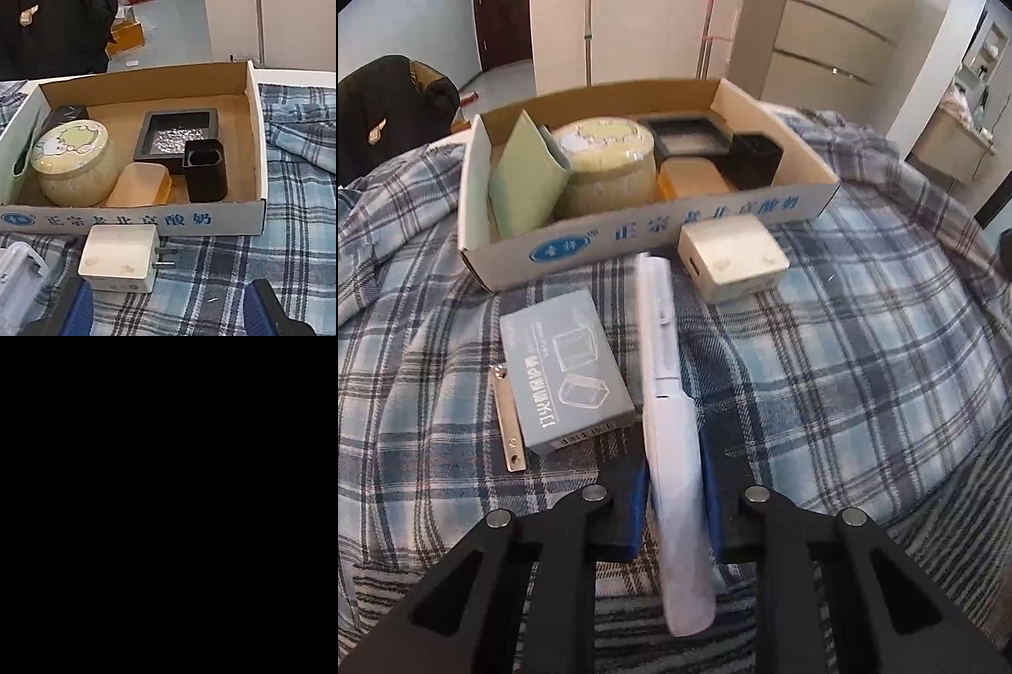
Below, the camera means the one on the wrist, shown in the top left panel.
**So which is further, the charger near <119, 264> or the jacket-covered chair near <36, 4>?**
The jacket-covered chair is the farther one.

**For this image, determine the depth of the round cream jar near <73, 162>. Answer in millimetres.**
I'd estimate 286 mm.

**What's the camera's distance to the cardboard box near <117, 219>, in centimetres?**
That's 26.7 cm.

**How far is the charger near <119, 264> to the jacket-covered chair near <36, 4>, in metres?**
I'd say 1.418 m.

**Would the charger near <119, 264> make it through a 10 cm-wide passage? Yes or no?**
yes

